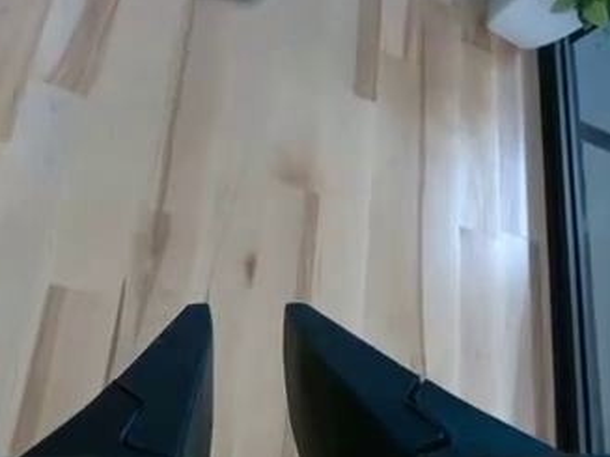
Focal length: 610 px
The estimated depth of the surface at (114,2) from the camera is 16 in.
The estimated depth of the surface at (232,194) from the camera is 17 in.
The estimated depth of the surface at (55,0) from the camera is 15 in.
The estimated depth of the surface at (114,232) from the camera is 15 in.
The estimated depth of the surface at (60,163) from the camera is 14 in.
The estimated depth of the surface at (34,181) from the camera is 14 in.
